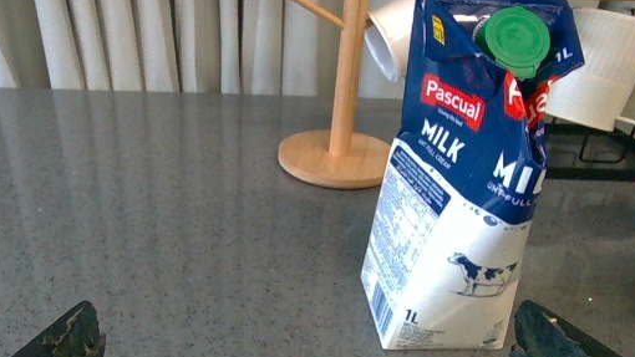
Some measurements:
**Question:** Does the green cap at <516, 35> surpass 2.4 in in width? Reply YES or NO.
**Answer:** NO

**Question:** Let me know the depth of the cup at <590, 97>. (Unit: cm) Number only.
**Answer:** 44.5

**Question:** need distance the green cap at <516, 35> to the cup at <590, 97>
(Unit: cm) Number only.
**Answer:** 29.5

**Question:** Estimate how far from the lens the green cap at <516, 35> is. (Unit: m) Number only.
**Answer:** 0.218

